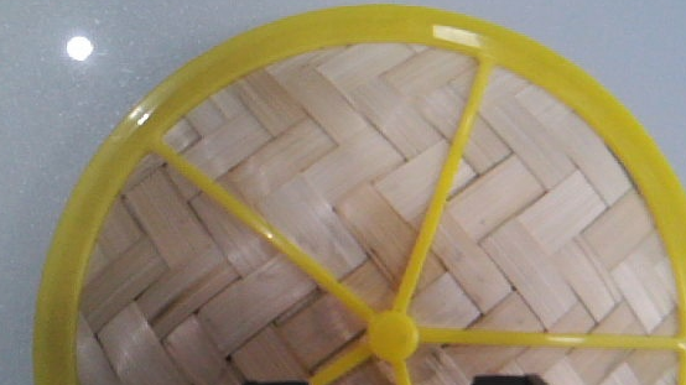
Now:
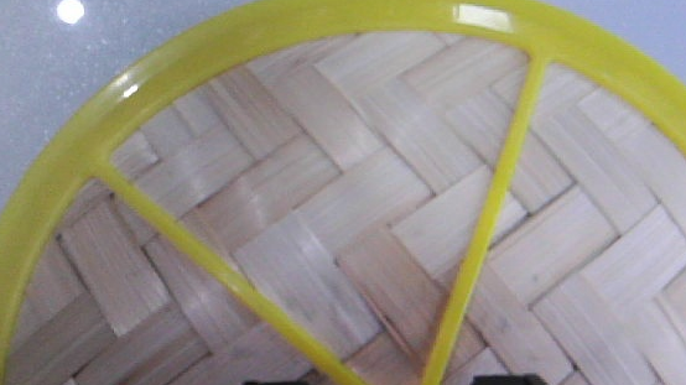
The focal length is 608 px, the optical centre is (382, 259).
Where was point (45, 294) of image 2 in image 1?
[112, 239]
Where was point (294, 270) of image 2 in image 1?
[302, 215]
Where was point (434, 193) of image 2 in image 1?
[405, 159]
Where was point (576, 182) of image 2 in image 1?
[513, 152]
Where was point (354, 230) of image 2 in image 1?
[347, 187]
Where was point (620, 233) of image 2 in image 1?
[547, 189]
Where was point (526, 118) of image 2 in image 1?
[476, 106]
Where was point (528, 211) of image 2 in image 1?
[477, 172]
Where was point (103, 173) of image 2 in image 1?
[157, 149]
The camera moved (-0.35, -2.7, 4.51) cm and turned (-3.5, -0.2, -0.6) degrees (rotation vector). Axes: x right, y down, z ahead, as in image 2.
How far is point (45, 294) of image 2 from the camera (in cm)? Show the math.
Same point in image 1: (112, 239)
Lens distortion: small
Without the rotation = (112, 239) rotated by (3.5, 0.2, 0.6) degrees = (114, 199)
Shift in y = 199 − 294 = -95 px
Pixels from centre = 199 − 259 = -60 px
Depth = (focal length × move down − pixels from centre × move ahead) ÷ shift = (608 × (-2.7) − (-60) × 4.51) ÷ (-95) = (-1641.6 − (-270.6)) ÷ (-95) = -1371 ÷ (-95) = 14.4 cm
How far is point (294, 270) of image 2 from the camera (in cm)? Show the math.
Same point in image 1: (302, 215)
Lens distortion: small
Without the rotation = (302, 215) rotated by (3.5, 0.2, 0.6) degrees = (304, 177)
Shift in y = 177 − 270 = -93 px
Pixels from centre = 177 − 259 = -82 px
Depth = (focal length × move down − pixels from centre × move ahead) ÷ shift = (608 × (-2.7) − (-82) × 4.51) ÷ (-93) = (-1641.6 − (-369.82)) ÷ (-93) = -1271.78 ÷ (-93) = 13.7 cm
